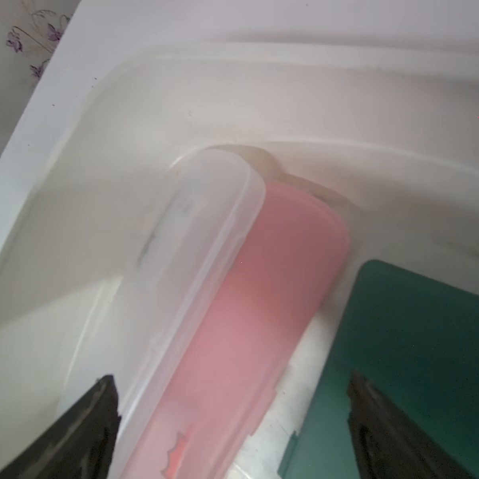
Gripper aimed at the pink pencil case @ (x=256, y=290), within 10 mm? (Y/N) N
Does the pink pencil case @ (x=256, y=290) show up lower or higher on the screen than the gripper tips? higher
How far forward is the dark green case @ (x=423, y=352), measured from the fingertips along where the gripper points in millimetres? around 22 mm
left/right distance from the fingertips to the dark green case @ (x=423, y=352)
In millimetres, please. 81 mm right
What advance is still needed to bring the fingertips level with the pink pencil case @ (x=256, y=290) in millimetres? around 78 mm
